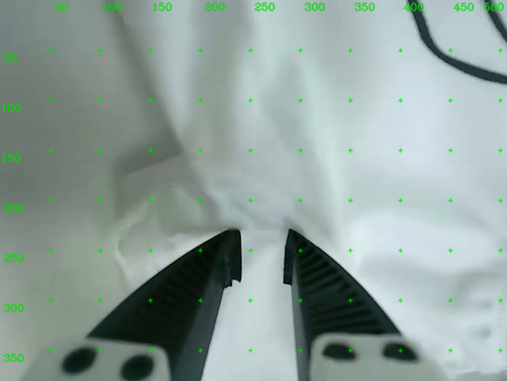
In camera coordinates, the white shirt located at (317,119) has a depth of 0.131 metres.
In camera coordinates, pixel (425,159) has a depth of 0.136 metres.
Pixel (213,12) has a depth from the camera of 0.116 metres.
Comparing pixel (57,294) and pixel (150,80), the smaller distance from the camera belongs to pixel (150,80).
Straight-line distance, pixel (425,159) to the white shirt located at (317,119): 0.045 metres.
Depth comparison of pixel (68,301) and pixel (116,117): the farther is pixel (68,301).
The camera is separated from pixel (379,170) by 0.139 metres.
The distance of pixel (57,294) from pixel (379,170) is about 0.144 metres.
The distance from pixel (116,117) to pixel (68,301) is 0.085 metres.
